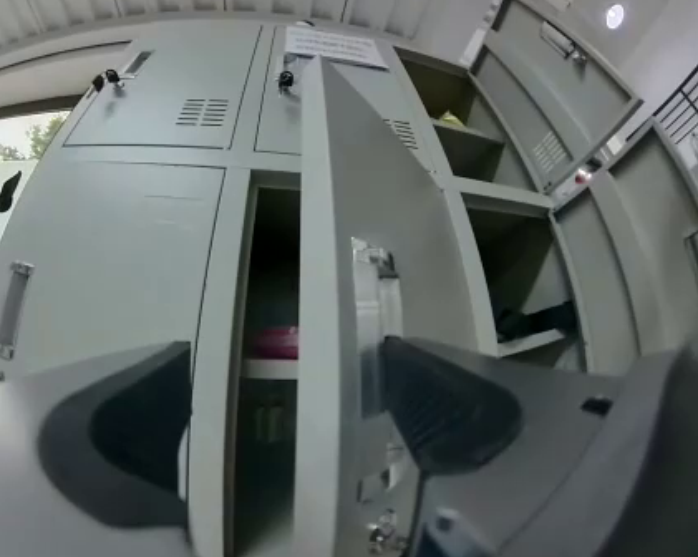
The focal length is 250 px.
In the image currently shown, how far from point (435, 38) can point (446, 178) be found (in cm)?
146.7

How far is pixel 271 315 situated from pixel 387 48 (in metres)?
0.666

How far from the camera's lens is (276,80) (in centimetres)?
31.4

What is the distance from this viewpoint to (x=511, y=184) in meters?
0.554

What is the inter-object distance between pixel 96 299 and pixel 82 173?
17.4cm

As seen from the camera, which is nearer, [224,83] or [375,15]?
[224,83]

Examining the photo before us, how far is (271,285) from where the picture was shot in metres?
0.504

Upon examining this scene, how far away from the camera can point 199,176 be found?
23.4 centimetres

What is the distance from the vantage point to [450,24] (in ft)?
3.154

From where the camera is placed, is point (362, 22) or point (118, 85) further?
point (362, 22)

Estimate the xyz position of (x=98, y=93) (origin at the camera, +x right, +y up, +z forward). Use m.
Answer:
(-0.396, 0.286, 0.203)

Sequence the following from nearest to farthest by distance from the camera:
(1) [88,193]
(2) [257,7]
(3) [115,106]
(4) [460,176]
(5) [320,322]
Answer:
(5) [320,322]
(1) [88,193]
(3) [115,106]
(4) [460,176]
(2) [257,7]

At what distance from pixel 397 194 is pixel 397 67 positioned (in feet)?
1.637

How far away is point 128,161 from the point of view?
0.206 meters

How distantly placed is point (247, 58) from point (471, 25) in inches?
59.43

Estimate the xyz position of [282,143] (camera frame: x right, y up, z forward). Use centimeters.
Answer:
(-8.1, 17.3, 28.2)

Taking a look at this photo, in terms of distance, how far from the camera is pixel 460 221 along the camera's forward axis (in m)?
0.333

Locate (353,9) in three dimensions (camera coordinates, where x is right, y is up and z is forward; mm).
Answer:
(133, 1590, 1000)

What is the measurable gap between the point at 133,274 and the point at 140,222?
5.8cm

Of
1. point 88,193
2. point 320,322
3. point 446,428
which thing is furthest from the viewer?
point 88,193

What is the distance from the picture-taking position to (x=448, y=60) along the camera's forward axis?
1.718 feet

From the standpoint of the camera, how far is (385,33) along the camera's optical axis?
116.5 centimetres

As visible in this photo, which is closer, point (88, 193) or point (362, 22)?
point (88, 193)
